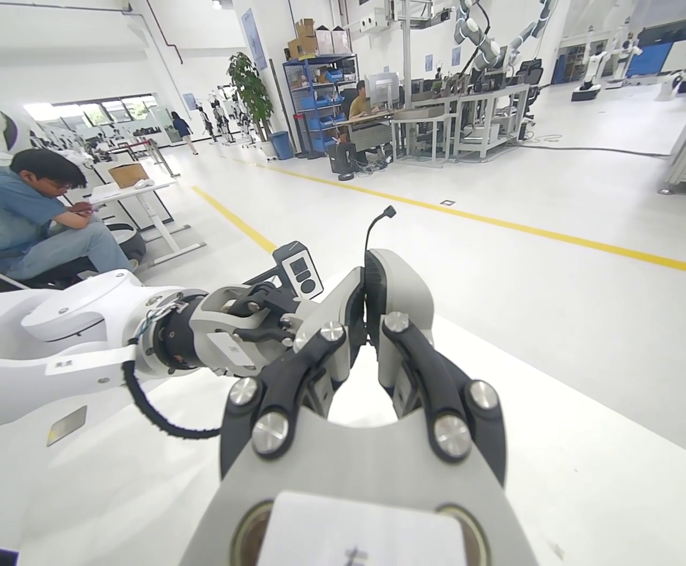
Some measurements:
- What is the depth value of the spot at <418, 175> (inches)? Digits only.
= 129.7
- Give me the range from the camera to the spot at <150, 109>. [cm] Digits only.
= 524.0
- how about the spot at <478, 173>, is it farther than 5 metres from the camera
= No
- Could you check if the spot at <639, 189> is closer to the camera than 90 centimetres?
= No
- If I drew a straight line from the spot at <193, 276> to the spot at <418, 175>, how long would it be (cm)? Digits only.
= 287.1
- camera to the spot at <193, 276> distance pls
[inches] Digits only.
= 79.6
